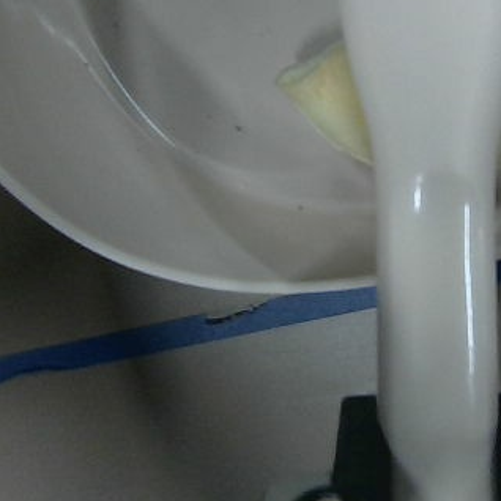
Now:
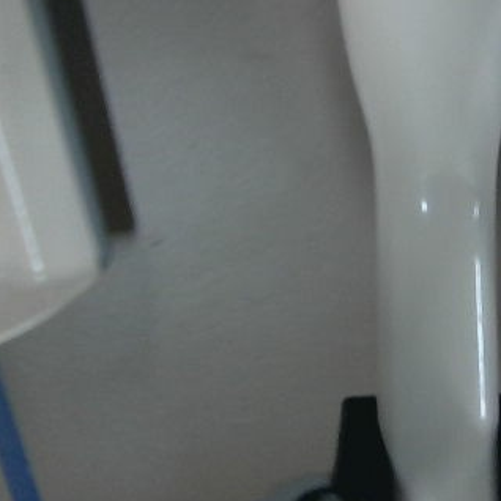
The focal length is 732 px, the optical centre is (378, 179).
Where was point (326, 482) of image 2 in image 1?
on the gripper
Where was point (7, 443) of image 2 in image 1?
out of view
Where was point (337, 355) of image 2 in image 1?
out of view
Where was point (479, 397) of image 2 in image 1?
moved
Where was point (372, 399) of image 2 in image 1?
on the gripper
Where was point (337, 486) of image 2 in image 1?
on the gripper
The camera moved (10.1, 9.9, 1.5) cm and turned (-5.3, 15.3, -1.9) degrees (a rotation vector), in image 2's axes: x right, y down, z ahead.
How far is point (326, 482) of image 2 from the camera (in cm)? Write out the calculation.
Same point in image 1: it moves with the camera, so can't triangulate
Depth by eye ≈ 12.2 cm
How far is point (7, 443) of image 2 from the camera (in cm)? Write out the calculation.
Same point in image 1: out of view, so can't triangulate
Depth by eye ≈ 25.5 cm
